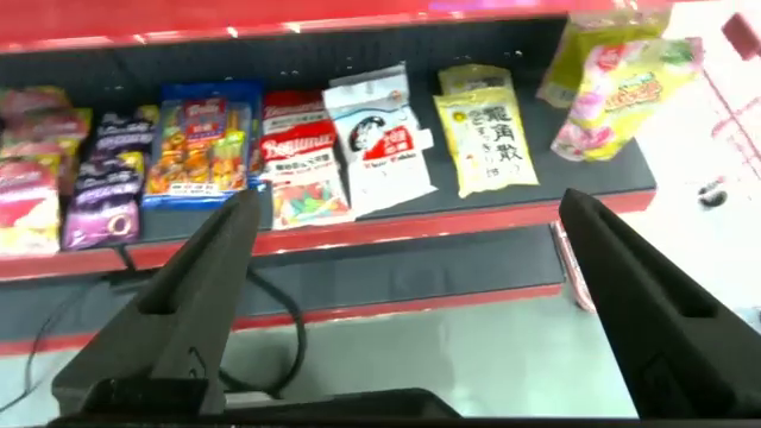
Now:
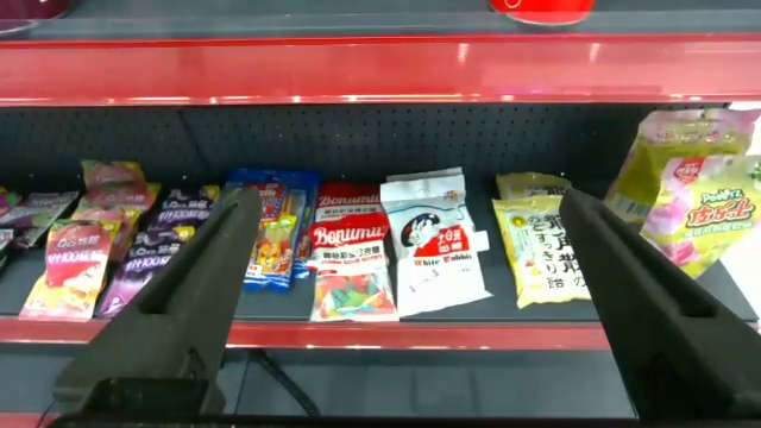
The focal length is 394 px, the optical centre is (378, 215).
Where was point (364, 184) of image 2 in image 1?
[308, 90]
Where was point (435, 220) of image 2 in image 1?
[380, 122]
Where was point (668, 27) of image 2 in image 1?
out of view
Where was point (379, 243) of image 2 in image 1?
[329, 150]
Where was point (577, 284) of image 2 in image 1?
[511, 172]
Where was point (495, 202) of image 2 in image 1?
[437, 99]
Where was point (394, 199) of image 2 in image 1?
[338, 104]
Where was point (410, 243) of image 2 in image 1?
[358, 147]
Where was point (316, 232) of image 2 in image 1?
[266, 145]
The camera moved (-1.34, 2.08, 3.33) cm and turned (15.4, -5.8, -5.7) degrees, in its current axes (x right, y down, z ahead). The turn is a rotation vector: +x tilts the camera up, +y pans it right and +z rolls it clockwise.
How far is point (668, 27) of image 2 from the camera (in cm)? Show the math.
In image 1: out of view, so can't triangulate
Depth ≈ 23.3 cm
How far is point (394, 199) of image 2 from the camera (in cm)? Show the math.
In image 1: (338, 104)
Lens distortion: small
Without the rotation = (338, 104) rotated by (-15.4, 5.8, 5.7) degrees = (385, 212)
Shift in y = 212 − 199 = 13 px
Pixels from centre = 212 − 215 = -3 px
Depth = (focal length × move down − pixels from centre × move ahead) ÷ shift = (394 × 2.08 − (-3) × 3.33) ÷ 13 = (819.52 − (-9.99)) ÷ 13 = 829.51 ÷ 13 = 63.8 cm
